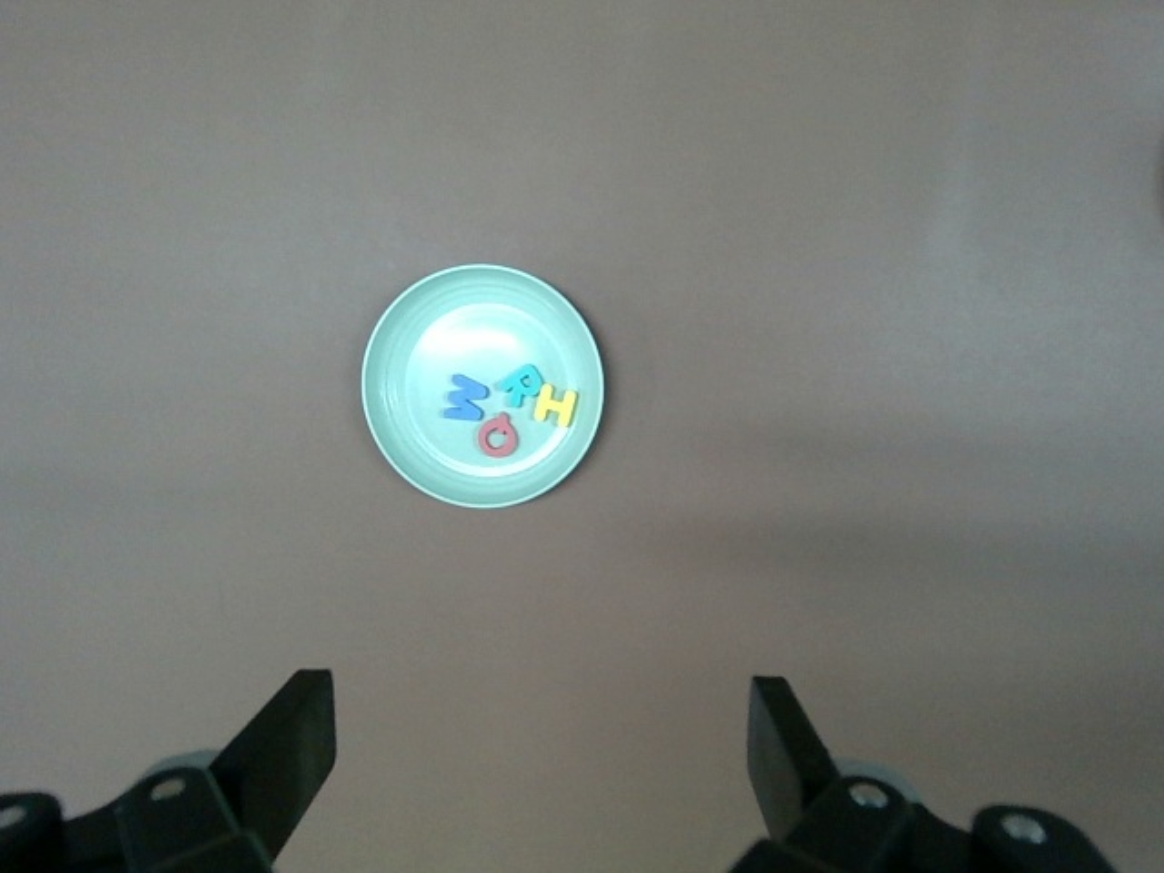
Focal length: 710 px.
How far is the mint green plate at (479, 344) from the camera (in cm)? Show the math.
Real size ≈ 19.9 cm
Edge pixels: (482, 266), (482, 506)
Size in pixels = 506 − 266 = 240 px
Distance = focal length × real size ÷ size in pixels = 710 × 19.9 ÷ 240 = 58.9 cm
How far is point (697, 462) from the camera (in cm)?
60.8
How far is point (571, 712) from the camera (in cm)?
64.1
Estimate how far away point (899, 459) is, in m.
0.604
